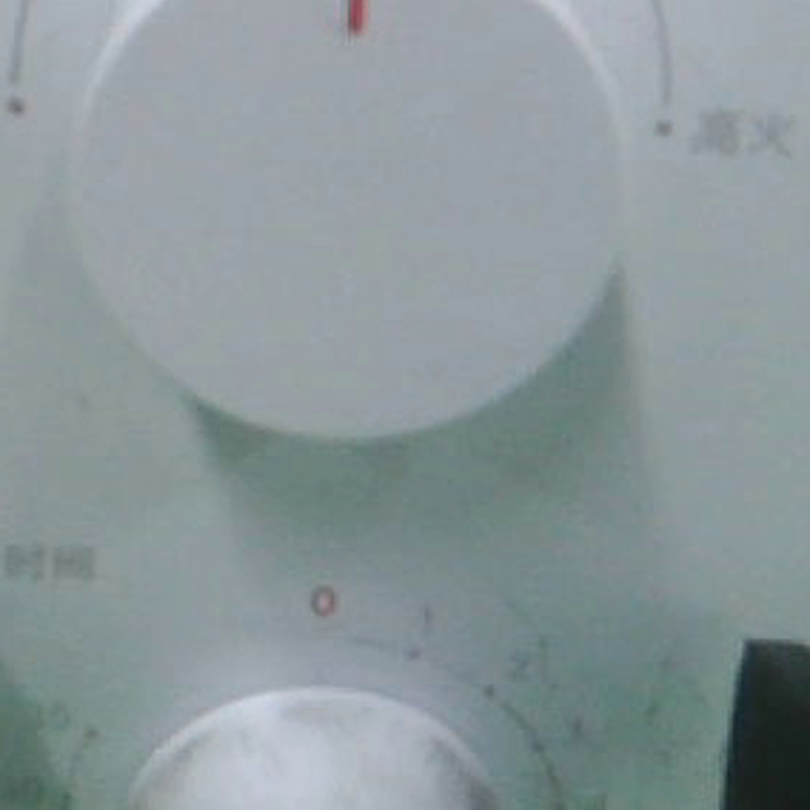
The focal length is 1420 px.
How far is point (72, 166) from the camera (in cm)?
9.1
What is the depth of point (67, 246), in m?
0.11
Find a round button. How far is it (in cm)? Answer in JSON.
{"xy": [346, 146], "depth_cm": 9.0}
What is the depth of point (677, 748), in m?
0.14
